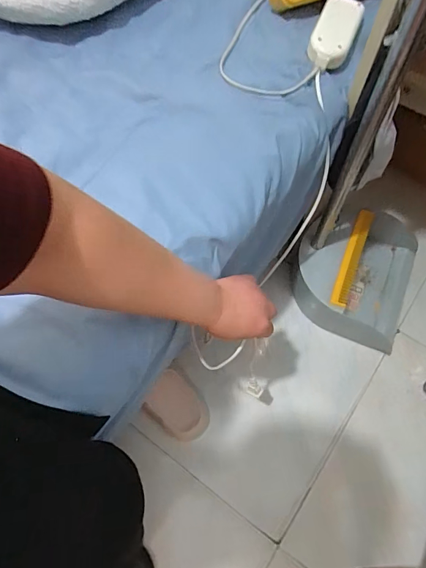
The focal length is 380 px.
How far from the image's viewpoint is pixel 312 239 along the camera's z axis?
78.8cm

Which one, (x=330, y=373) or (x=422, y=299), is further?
(x=422, y=299)

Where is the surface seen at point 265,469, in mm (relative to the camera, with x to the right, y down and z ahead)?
(105, 367, 739)

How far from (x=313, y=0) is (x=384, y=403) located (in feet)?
2.435

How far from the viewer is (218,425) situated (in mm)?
765

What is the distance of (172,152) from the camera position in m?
0.504

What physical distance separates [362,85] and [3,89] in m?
0.523

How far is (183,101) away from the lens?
0.540m

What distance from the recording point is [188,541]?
0.688 meters

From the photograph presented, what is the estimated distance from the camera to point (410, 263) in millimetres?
914

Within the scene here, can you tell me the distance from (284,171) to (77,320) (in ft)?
1.066

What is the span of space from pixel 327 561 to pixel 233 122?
75.5 cm

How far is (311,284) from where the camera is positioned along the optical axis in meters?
0.768

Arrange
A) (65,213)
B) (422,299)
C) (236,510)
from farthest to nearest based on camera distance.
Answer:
(422,299), (236,510), (65,213)

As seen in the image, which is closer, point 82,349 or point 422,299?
point 82,349

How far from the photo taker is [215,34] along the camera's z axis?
60.2 centimetres

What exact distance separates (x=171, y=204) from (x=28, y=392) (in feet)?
0.857

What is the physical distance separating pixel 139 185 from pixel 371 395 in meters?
0.645

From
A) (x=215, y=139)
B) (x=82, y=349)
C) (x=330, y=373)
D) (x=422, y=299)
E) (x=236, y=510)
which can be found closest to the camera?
(x=82, y=349)

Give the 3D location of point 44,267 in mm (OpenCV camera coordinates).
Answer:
(-122, -12, 272)

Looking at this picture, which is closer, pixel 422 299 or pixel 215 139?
pixel 215 139

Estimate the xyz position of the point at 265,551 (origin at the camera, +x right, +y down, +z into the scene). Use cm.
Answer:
(9.6, 48.7, 67.7)

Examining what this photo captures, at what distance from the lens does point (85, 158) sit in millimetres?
519
